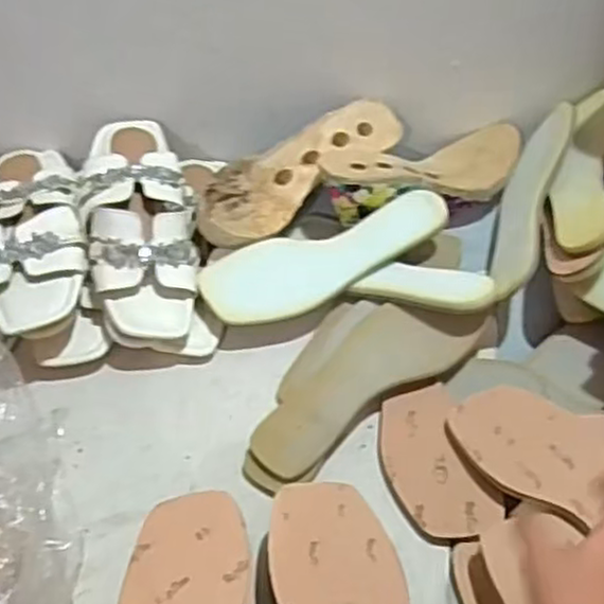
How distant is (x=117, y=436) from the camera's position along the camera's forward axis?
26.49 inches

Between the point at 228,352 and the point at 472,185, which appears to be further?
the point at 472,185

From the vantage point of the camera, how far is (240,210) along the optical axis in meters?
0.751

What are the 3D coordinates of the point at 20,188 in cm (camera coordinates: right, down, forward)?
(-27.1, -10.8, 76.1)

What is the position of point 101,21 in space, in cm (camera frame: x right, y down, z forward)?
(-20.0, -27.6, 80.2)

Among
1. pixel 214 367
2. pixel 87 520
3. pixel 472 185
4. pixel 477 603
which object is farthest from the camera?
pixel 472 185

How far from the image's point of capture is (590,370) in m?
0.668

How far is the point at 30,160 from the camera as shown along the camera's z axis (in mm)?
835

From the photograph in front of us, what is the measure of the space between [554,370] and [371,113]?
1.043ft

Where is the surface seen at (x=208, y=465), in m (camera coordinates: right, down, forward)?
(-0.080, 0.139, 0.648)

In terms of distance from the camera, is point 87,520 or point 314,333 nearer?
point 87,520

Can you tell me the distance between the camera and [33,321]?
67.3 centimetres

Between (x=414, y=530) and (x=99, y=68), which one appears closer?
(x=414, y=530)

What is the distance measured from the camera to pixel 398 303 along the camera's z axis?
697 mm

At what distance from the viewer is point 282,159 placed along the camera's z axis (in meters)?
0.787

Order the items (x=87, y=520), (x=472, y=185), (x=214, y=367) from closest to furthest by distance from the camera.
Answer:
(x=87, y=520), (x=214, y=367), (x=472, y=185)

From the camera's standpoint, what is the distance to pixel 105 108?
0.830 m

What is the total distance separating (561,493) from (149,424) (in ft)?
1.143

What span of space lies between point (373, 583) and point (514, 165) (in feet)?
1.548

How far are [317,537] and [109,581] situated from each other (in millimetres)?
171

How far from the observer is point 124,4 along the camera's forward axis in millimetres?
804

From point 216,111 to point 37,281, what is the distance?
29.8 cm

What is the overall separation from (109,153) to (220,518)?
397 millimetres
